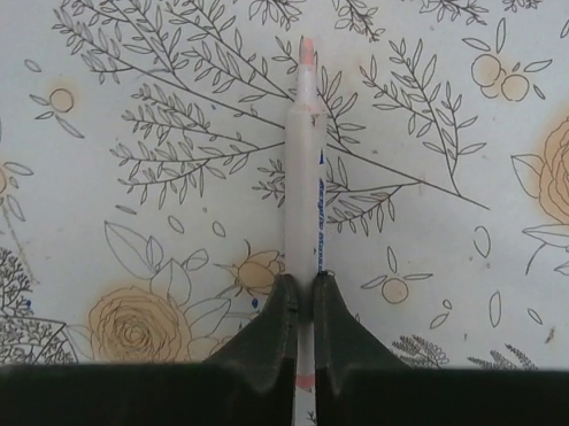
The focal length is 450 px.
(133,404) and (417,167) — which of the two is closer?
(133,404)

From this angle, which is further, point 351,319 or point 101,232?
point 101,232

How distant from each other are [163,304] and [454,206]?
109 mm

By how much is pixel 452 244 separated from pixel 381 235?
24 mm

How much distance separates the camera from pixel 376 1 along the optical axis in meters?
0.138

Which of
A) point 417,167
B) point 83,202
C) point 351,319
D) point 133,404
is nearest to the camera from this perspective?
point 133,404

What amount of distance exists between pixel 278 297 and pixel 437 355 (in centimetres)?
7.3

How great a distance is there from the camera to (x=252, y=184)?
0.155 meters

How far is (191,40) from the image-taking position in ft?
0.488

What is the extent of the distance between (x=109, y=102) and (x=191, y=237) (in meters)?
0.053

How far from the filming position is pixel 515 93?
136 millimetres

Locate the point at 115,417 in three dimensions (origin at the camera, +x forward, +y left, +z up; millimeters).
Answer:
(33, 12, -15)

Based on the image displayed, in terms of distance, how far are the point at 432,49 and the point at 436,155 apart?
0.032m

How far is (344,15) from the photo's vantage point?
5.51 inches

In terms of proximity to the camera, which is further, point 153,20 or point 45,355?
point 45,355

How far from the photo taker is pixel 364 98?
5.64 inches

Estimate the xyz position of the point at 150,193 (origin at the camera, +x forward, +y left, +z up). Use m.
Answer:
(0.161, 0.047, 0.007)

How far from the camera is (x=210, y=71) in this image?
150mm

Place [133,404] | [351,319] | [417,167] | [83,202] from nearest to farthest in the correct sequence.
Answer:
[133,404] → [351,319] → [417,167] → [83,202]

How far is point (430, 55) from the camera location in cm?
13.8

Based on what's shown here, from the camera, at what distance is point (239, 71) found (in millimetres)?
148

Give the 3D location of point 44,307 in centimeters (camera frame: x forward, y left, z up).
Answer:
(17.7, 9.2, -3.6)

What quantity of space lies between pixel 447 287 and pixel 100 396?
0.447ft
